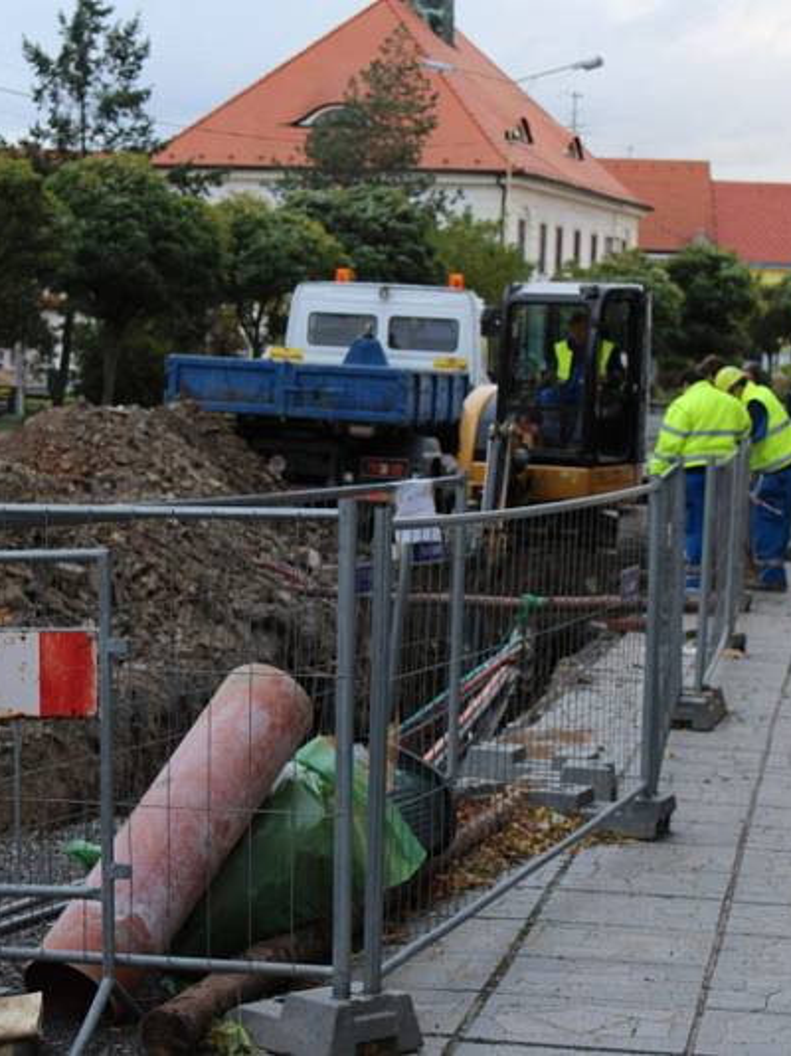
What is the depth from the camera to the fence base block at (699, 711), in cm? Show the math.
Edges: (672, 711), (728, 711)
Real size across the view ≈ 29.2 cm
Apparent size = 728 − 672 = 56 px
Focal length ≈ 2090 px
Distance from the camera = focal length × real size / apparent size = 2090 × 29.2 / 56 = 1089.8 cm
